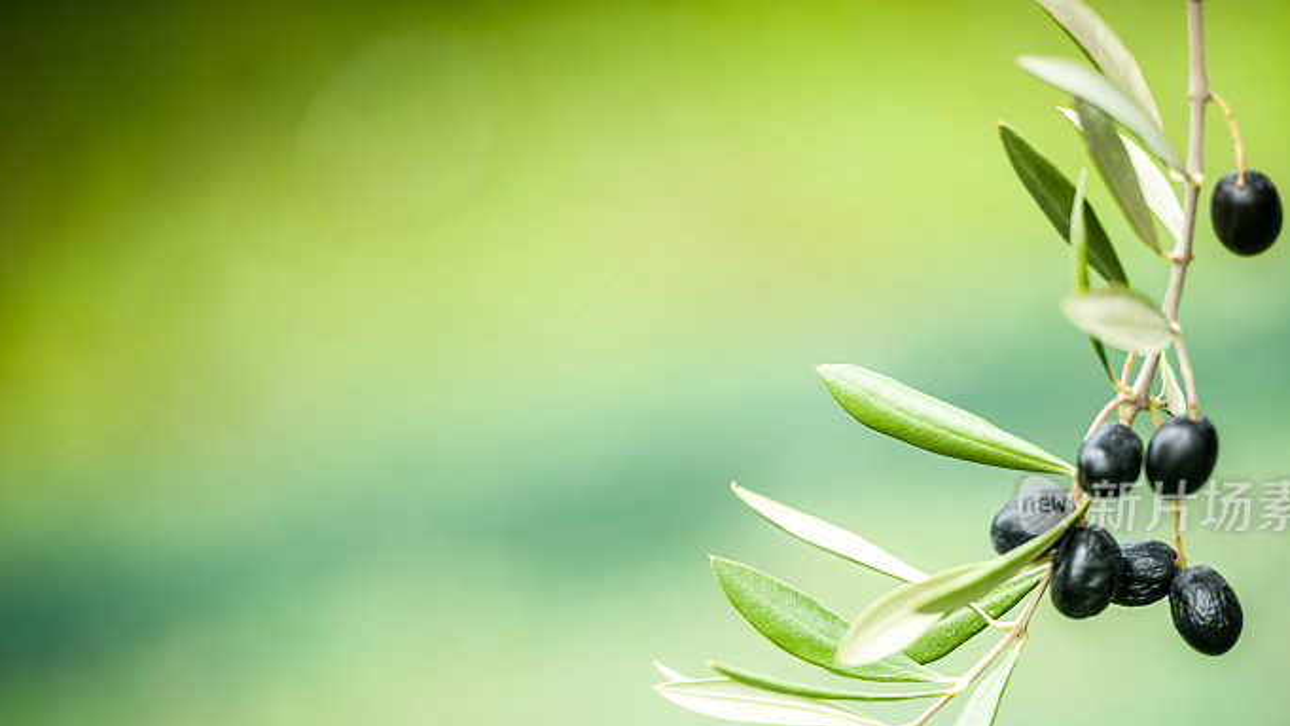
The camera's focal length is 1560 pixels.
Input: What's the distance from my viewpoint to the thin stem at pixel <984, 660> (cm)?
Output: Somewhere near 31 centimeters.
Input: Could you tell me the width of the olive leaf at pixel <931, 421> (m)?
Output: About 0.01 meters, judging by the image.
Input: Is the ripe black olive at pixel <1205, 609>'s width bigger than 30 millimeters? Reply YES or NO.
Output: NO
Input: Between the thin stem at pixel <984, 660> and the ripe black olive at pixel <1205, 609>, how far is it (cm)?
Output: About 4 centimeters, straight-line.
